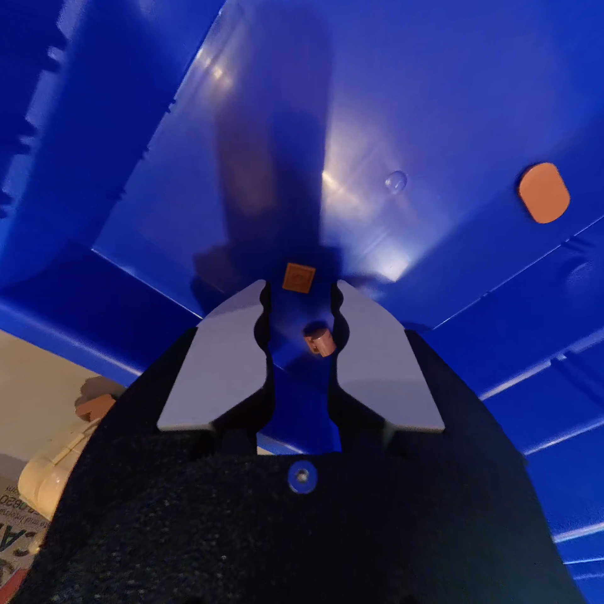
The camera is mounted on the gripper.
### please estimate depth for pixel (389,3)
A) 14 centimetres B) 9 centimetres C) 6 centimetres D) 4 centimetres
B

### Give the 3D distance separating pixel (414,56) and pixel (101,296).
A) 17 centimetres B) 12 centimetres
A

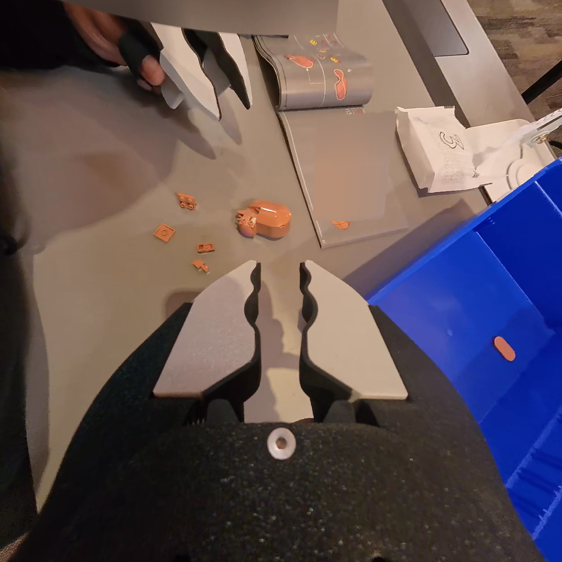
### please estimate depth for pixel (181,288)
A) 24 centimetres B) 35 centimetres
A

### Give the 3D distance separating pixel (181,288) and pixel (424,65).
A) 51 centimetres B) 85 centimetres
A

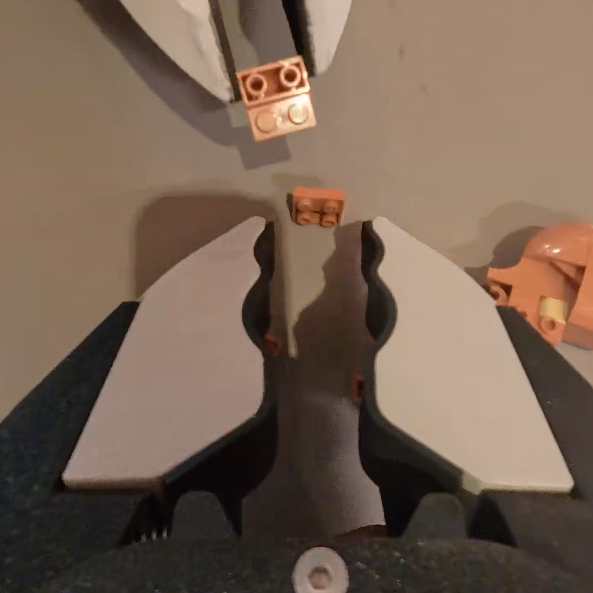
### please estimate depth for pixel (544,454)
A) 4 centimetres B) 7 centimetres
B

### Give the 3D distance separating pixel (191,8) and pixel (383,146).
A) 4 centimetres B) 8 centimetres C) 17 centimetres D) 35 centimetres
B

